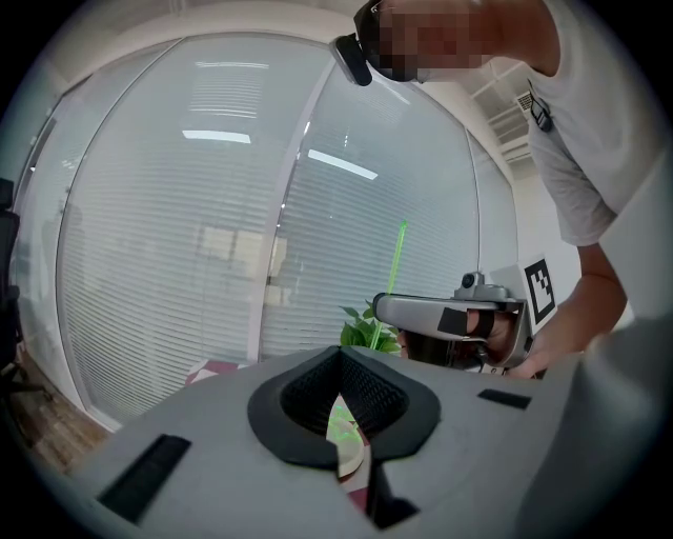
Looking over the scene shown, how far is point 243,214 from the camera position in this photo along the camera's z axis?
0.40 metres

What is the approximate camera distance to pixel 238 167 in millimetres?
388

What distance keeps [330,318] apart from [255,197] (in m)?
0.43

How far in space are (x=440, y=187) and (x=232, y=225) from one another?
87.5 centimetres

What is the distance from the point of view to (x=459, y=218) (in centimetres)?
68.8

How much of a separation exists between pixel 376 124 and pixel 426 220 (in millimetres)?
473

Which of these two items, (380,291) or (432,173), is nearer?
(380,291)

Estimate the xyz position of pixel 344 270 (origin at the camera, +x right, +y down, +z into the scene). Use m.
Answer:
(0.024, 0.009, 0.499)

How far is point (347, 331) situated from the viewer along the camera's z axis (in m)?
0.39

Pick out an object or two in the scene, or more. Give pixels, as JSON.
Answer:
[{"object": "stick", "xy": [396, 259]}]

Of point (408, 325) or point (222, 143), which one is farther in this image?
point (222, 143)

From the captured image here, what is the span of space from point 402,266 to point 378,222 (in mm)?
186

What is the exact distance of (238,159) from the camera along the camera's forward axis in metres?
0.39

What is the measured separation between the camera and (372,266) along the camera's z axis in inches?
20.81

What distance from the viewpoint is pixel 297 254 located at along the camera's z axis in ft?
1.49

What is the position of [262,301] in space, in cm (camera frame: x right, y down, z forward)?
(-20.7, 9.5, 41.2)

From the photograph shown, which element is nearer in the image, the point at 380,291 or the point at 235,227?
the point at 235,227

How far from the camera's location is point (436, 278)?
621 millimetres
